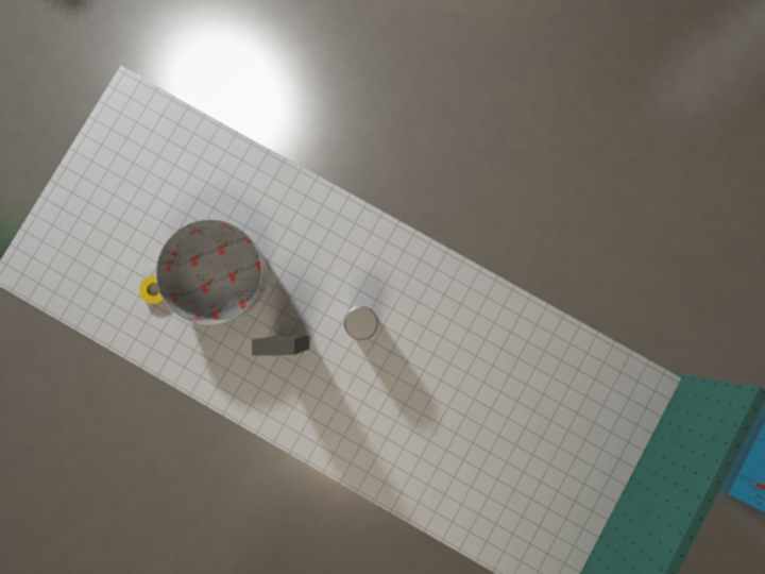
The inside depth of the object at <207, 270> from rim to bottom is 99 mm.
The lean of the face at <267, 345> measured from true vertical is 90 deg.
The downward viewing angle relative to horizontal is 86 deg.
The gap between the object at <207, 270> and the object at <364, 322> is 197 mm.
